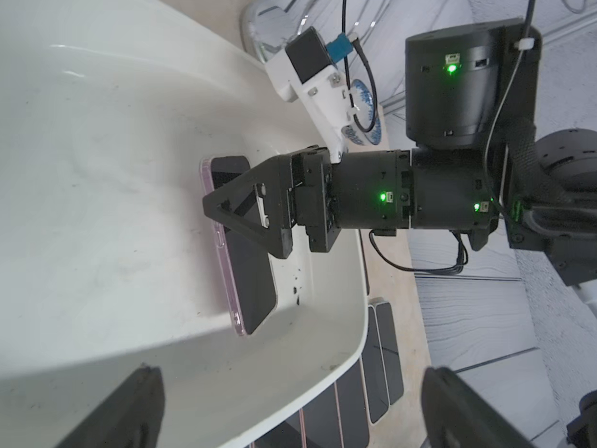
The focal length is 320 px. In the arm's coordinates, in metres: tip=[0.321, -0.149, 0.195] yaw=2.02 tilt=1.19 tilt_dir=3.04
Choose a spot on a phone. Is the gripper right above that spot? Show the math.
Phone: at (251, 293)
Where the gripper would land: (54, 367)
Gap right in the picture: about 0.132 m
Gap up in the picture: about 0.053 m
Picture right, in the arm's axes = (cos(yaw), sin(yaw)) = (cos(2.02), sin(2.02)) = (-0.434, 0.901)
Picture up, in the arm's axes = (-sin(yaw), cos(yaw)) = (-0.901, -0.434)
Move = gap right * picture right + gap up * picture up = 0.132 * (-0.434, 0.901) + 0.053 * (-0.901, -0.434) = (-0.105, 0.096) m
New position = tip + move = (0.321, -0.149) + (-0.105, 0.096) = (0.216, -0.053) m
Distance to move = sqrt((-0.105)^2 + 0.096^2) = 0.142 m
Lined up (within 0.02 m)? 0.142 >= 0.02, so no
